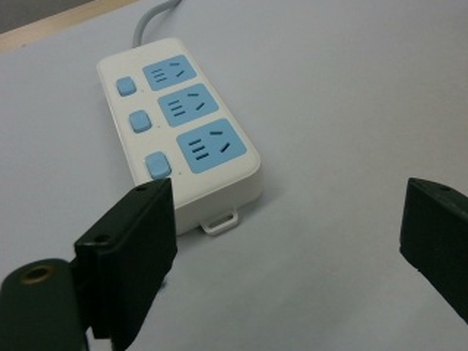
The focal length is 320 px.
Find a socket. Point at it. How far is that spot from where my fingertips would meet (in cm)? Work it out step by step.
Where the fingertips would meet: at (293, 193), depth ≈ 11.2 cm
Socket: at (210, 144), depth ≈ 19.2 cm
Forward = object depth - fingertip depth = 19.2 - 11.2 = 8.0 cm
Right of the fingertips ≈ -4.2 cm
Down from the fingertips ≈ -2.4 cm
Total distance = √(forward² + right² + down²) = √(8.0² + (-4.2)² + (-2.4)²) = 9.3 cm
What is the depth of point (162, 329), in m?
0.156
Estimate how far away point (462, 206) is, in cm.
7.9
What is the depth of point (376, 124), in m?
0.238
